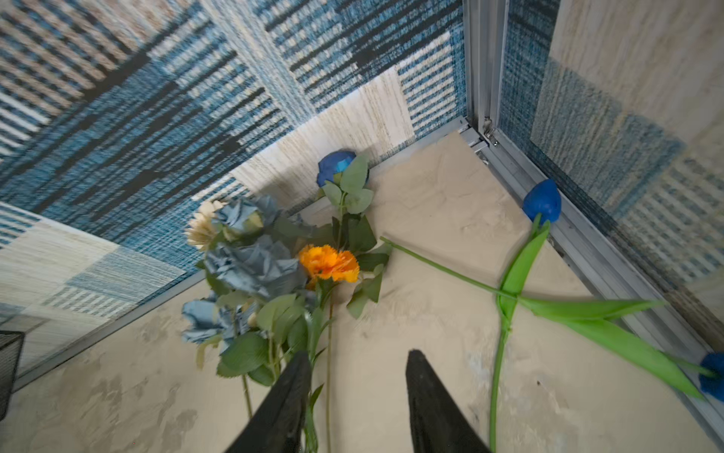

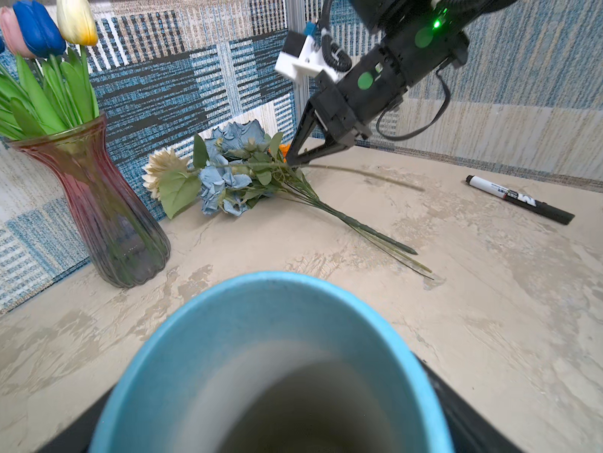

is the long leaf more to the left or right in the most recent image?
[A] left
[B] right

A

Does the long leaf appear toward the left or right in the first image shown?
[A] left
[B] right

B

